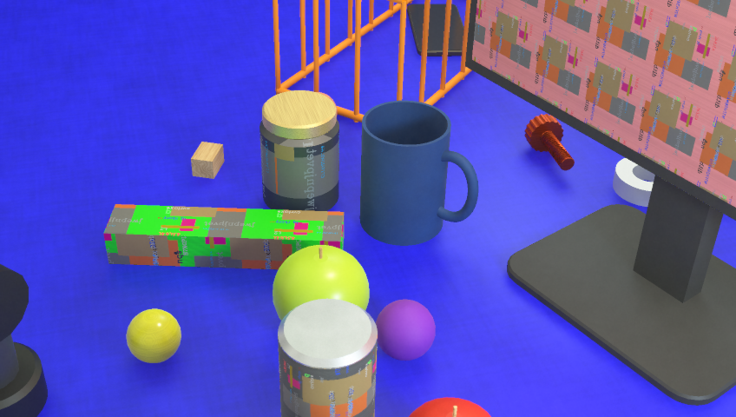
Input: Is it the mug near <409, 173> or the bolt near <548, 139> that's closer to the camera?
1: the bolt
2: the mug
Output: 2
Input: is the point at <37, 379> nearer to camera compared to the block near <207, 160>
1: No
2: Yes
Output: 2
Input: How far from the camera would you say the point at <325, 314> is?
1: 0.418 m
2: 0.265 m
3: 0.661 m
4: 1.044 m
Output: 3
Input: What distance is there between the point at <257, 376> and the mug near <409, 173>?
1: 0.491 m
2: 0.225 m
Output: 2
Input: What's the depth of the jar near <299, 152> in this frame?
1: 2.057 m
2: 1.360 m
3: 0.900 m
Output: 3
